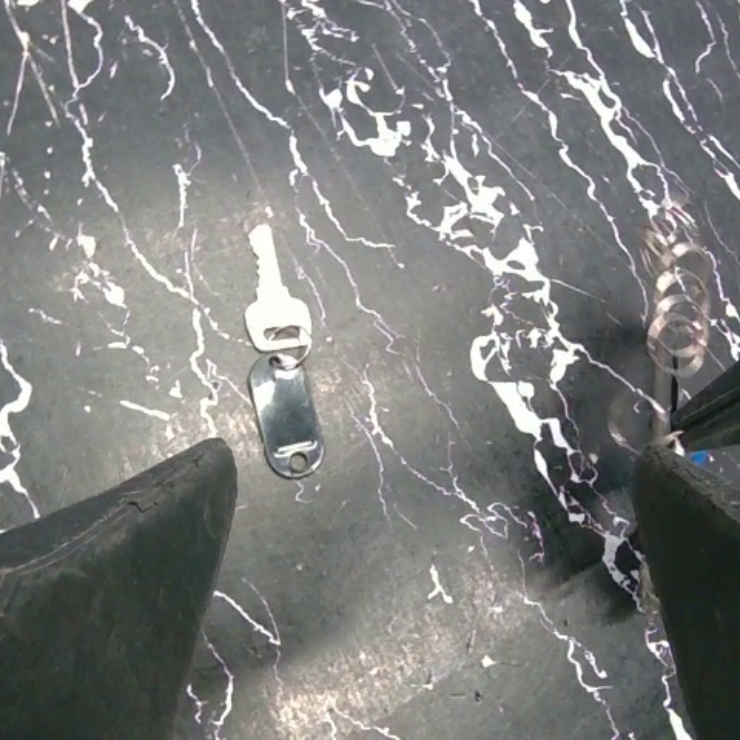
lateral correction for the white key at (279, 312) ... Left
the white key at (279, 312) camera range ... 0.263 meters
